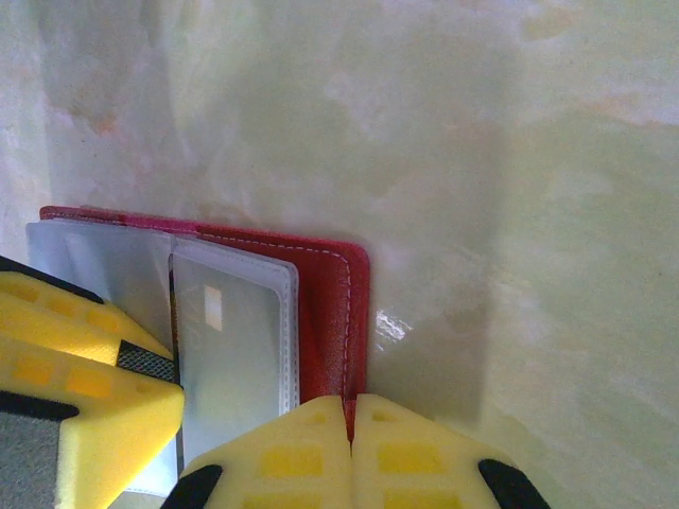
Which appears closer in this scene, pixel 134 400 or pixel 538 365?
pixel 538 365

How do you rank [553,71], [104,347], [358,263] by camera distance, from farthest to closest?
[104,347] → [358,263] → [553,71]

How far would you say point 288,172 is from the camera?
0.102 m

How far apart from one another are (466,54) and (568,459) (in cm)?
7.5

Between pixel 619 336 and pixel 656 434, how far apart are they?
16 millimetres

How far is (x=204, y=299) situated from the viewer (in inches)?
4.57

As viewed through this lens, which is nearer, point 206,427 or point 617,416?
point 617,416

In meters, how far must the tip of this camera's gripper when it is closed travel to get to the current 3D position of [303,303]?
0.028

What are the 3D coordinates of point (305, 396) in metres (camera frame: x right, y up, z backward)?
(-0.009, -0.035, -0.103)

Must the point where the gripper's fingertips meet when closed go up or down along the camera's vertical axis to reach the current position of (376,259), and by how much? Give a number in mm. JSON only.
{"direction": "up", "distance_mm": 36}

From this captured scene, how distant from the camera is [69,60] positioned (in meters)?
0.160

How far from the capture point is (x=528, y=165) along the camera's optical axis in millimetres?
70

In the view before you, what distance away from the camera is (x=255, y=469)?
0.064 meters

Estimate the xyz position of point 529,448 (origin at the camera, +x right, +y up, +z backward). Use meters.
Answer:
(0.035, -0.036, -0.076)

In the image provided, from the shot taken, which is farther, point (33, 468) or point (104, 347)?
point (104, 347)

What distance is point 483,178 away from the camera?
0.075 metres

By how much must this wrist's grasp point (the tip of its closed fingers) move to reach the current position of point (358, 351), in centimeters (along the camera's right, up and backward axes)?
(0.2, 1.4, -0.2)

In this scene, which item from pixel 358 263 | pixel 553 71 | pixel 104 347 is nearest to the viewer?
pixel 553 71

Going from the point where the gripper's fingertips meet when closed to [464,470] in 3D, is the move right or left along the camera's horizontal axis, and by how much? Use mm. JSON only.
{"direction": "right", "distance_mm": 16}

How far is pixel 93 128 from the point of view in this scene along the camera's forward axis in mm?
155

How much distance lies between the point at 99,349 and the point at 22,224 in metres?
0.135

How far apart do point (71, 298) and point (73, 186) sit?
0.065 m

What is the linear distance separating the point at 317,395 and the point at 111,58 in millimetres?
133

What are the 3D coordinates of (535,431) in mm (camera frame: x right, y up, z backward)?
(35, -32, -75)

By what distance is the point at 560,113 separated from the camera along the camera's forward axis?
66 millimetres

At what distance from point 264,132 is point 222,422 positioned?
82 millimetres

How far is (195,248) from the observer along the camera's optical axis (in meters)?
0.115
